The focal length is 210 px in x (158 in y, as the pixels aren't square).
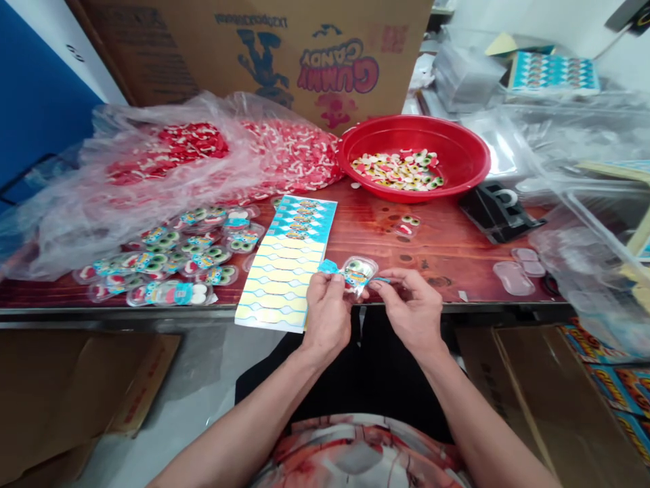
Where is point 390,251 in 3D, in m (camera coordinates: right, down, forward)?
(0.128, 0.021, 0.404)

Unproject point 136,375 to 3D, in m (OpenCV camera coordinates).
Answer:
(-0.688, 0.641, 0.821)

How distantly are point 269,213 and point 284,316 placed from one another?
28.3 centimetres

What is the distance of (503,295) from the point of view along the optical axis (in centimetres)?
34.5

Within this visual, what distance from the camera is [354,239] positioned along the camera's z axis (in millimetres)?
421

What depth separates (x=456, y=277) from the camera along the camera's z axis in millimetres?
368

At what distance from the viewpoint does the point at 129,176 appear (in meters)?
0.462

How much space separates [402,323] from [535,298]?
304 millimetres

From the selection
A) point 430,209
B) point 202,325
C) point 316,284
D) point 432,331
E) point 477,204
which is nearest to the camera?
point 432,331

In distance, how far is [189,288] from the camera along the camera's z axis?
35.4 centimetres

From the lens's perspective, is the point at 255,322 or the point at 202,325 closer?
the point at 255,322

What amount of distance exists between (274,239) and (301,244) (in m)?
0.051

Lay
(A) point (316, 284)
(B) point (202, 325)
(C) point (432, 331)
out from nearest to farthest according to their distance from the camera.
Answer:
(C) point (432, 331)
(A) point (316, 284)
(B) point (202, 325)

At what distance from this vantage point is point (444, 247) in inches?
15.95

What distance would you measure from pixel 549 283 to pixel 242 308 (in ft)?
1.786

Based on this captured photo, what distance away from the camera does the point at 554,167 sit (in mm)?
445

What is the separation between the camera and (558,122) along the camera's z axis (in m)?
0.474

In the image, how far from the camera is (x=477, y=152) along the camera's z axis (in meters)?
0.421

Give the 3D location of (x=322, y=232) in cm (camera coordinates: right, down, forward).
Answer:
(-0.3, -2.8, 41.3)

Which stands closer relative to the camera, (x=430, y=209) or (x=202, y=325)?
(x=430, y=209)

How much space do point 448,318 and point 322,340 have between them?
0.829 m

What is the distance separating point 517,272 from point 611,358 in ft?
0.768

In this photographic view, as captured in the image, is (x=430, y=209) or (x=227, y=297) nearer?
(x=227, y=297)
